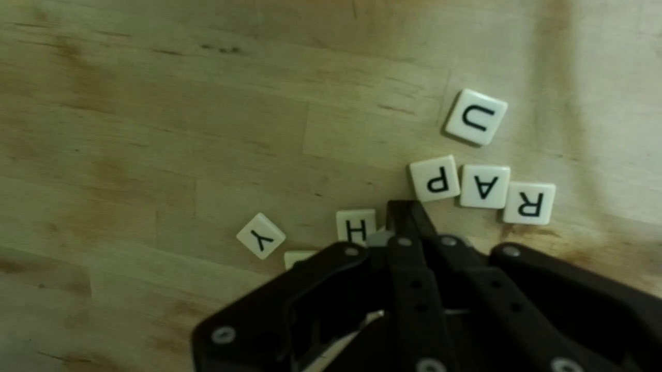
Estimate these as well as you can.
Estimate, in the real 3D scene, the distance from the table near (x=165, y=134) to the spot at (x=103, y=190).
1) 2.0 inches
2) 3.8 inches
=> 1) 2.0 inches
Can you see whether the spot at (x=239, y=355) or the table near (x=165, y=134) is farther from the camera?
1) the table near (x=165, y=134)
2) the spot at (x=239, y=355)
=> 1) the table near (x=165, y=134)
Depth to the spot at (x=309, y=245), please.
1) 7.5 inches
2) 2.4 inches
3) 1.3 inches
4) 4.2 inches
=> 1) 7.5 inches
Between the spot at (x=296, y=294) and the spot at (x=384, y=205), which is nearer the lens?
1) the spot at (x=296, y=294)
2) the spot at (x=384, y=205)
=> 1) the spot at (x=296, y=294)
Could you figure out which of the spot at (x=18, y=315) and the spot at (x=103, y=190) is farther away?
1) the spot at (x=103, y=190)
2) the spot at (x=18, y=315)
=> 2) the spot at (x=18, y=315)
Between the spot at (x=384, y=205) and the spot at (x=239, y=355), how far is it?
1) 4.2 inches
2) 6.2 inches
3) 13.1 inches
4) 9.0 inches
=> 1) 4.2 inches
Checking: how far is the spot at (x=296, y=294) from the spot at (x=18, y=315)?
1) 9.7 inches
2) 3.0 inches
3) 5.4 inches
=> 1) 9.7 inches
Camera distance of the spot at (x=486, y=125)?
1) 11.1 inches
2) 6.0 inches
=> 2) 6.0 inches
